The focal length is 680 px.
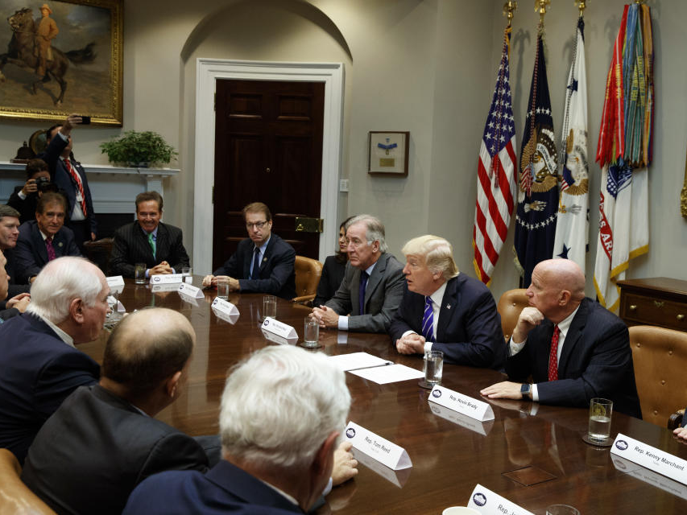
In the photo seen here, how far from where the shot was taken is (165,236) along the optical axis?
513 cm

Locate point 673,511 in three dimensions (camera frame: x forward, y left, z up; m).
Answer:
(1.58, -0.78, -0.60)

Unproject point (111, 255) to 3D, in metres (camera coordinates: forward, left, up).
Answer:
(5.01, 1.69, 0.01)

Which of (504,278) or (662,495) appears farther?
(504,278)

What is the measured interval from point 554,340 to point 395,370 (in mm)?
652

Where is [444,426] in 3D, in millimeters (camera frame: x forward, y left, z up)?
(2095, -311, -524)

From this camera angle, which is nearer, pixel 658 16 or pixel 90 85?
pixel 658 16

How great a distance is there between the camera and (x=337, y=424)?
1.16m

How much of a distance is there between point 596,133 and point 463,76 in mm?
1462

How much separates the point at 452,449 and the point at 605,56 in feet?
14.5

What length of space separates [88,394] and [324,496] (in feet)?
1.94

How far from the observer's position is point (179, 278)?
4621 mm

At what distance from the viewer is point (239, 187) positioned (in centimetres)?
722

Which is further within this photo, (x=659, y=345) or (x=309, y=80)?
(x=309, y=80)

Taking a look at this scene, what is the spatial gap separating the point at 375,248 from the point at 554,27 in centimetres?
319

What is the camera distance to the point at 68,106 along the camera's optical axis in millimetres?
6657

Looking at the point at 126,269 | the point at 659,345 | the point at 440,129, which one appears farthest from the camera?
the point at 440,129

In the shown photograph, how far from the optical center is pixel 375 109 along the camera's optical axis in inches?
260

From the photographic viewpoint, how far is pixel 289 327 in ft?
10.4

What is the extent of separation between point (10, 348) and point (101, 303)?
0.37 metres

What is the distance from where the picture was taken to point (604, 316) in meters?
2.61

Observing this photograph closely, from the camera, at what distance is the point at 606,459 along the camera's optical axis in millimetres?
1874

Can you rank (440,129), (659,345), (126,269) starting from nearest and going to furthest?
1. (659,345)
2. (126,269)
3. (440,129)
